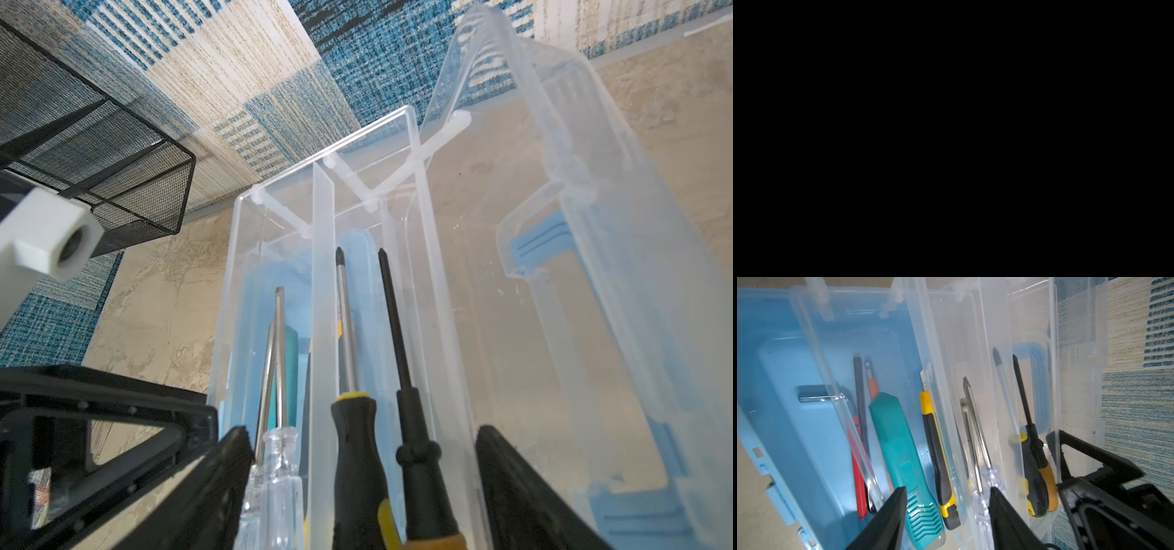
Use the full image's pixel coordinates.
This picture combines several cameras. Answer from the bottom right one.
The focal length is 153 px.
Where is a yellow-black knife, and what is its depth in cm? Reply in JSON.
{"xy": [938, 454], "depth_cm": 15.3}
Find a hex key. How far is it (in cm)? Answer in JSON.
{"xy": [817, 396], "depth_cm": 17.2}
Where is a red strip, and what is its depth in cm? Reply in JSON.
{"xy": [858, 477], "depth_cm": 19.8}
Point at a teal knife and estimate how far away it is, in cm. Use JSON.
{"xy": [902, 454], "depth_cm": 13.7}
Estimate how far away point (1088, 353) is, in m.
0.44
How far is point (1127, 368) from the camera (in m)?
0.39
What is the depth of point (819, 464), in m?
0.18
